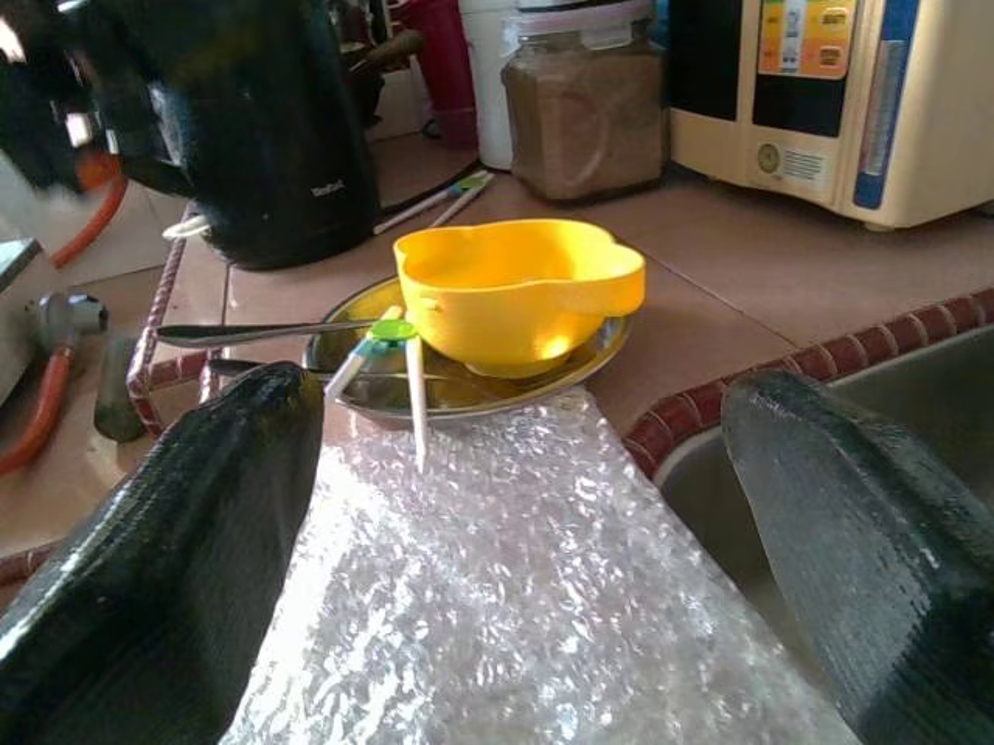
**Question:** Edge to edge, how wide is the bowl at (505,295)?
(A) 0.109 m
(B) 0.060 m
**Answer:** A

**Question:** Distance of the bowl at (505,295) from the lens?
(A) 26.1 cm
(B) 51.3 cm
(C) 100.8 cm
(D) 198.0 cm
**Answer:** A

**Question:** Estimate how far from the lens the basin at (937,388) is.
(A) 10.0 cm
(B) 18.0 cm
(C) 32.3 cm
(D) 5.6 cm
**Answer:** C

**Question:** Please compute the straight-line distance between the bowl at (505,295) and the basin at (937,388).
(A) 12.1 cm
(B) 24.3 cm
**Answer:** B

